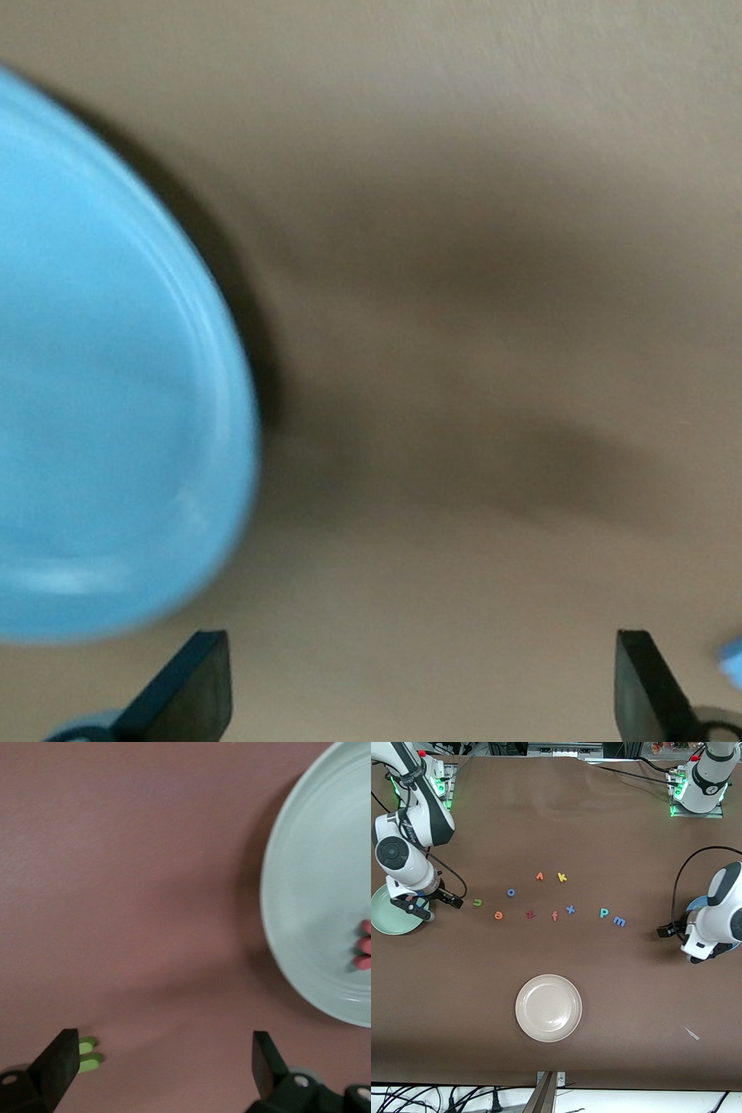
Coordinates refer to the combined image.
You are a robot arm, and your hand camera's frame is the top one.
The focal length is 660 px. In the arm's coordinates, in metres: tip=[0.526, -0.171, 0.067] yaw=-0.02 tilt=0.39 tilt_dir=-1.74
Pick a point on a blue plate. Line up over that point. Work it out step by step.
Blue plate: pixel (58, 424)
Spot straight below the gripper: (447, 482)
Offset right in the picture: about -0.131 m
Offset up in the picture: about 0.025 m
Picture right, in the arm's axes = (cos(yaw), sin(yaw)) = (cos(-0.02), sin(-0.02)) = (1.000, -0.020)
Picture up, in the arm's axes = (-sin(yaw), cos(yaw)) = (0.020, 1.000)
Move = offset right * picture right + offset up * picture up = -0.131 * (1.000, -0.020) + 0.025 * (0.020, 1.000) = (-0.131, 0.028) m
Target = tip + move = (0.526, -0.171) + (-0.131, 0.028) = (0.395, -0.143) m
Distance to move = sqrt((-0.131)^2 + 0.028^2) = 0.134 m
Already lined up (within 0.02 m)? 0.134 >= 0.02, so no
